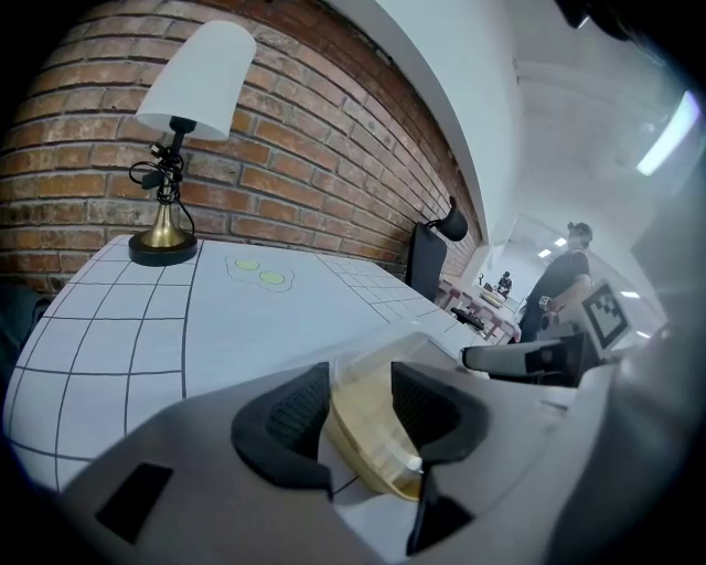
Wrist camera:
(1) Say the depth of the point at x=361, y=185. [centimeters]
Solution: Around 51.9 centimeters
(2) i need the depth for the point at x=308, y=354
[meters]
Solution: Around 0.180 meters
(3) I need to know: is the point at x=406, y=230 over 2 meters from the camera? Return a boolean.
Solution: False
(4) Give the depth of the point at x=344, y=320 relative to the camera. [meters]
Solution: Around 0.266 meters
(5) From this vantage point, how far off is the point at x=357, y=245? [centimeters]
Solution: Around 65.9 centimeters
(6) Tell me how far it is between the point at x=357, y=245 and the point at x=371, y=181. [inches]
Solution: Around 9.7 inches
